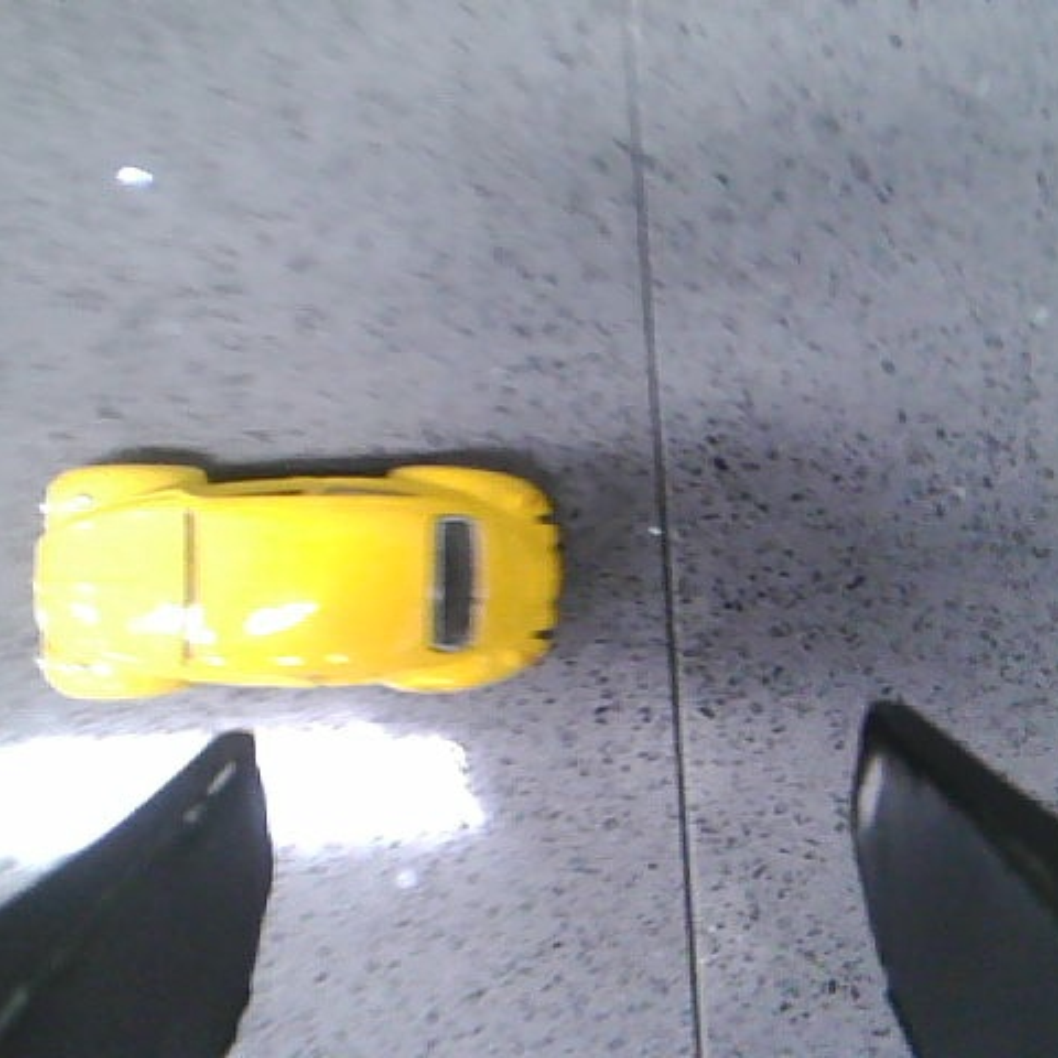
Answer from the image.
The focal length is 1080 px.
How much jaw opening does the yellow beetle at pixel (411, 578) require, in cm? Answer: 4.1 cm wide.
